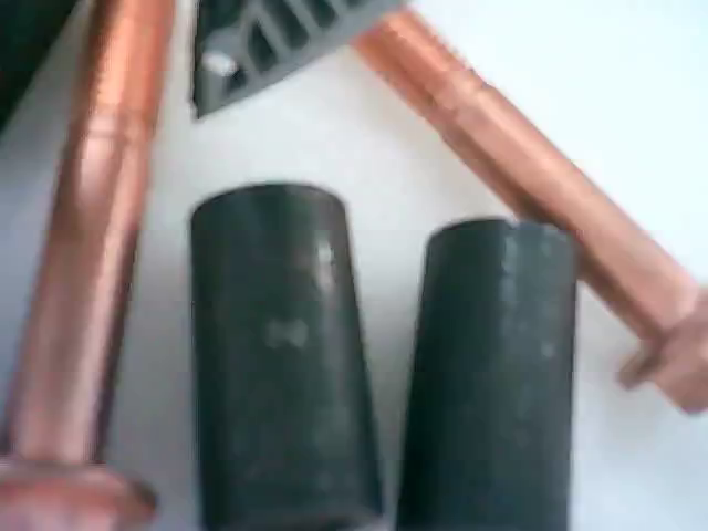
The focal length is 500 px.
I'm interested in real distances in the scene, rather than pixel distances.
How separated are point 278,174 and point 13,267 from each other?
87 mm

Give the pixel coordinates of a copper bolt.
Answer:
(94, 245)

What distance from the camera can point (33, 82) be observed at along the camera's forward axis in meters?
0.138

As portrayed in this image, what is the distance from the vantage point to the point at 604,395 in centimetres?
16.5

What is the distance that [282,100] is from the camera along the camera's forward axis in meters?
0.140

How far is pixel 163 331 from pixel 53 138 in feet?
0.211

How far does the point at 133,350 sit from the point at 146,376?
1.0 centimetres

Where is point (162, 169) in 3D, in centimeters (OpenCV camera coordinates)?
(-5.9, -2.8, 14.5)

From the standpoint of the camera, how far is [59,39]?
135 mm

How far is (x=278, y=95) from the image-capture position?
0.140 meters

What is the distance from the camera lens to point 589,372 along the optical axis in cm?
16.3

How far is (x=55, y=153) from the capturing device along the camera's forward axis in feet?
0.470

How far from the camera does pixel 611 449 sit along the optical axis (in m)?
0.170

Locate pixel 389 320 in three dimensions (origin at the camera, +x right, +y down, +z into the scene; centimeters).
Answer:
(0.8, 1.7, 15.8)

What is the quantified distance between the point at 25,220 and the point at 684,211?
0.643 feet
